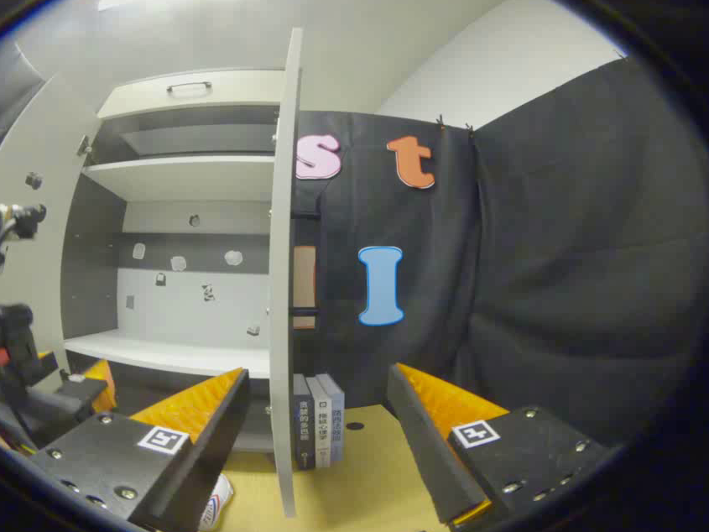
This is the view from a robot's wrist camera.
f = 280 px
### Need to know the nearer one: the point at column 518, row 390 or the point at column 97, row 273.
point at column 97, row 273

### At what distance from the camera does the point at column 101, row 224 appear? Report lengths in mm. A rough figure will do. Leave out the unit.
468

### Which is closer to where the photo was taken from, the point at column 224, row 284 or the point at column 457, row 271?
point at column 224, row 284

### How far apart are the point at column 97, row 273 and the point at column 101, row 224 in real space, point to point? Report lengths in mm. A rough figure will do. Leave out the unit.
153

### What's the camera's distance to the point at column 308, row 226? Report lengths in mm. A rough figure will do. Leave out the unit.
922

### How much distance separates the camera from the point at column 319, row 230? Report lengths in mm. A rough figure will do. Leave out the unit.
938

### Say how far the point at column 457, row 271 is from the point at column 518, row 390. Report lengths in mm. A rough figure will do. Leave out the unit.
582

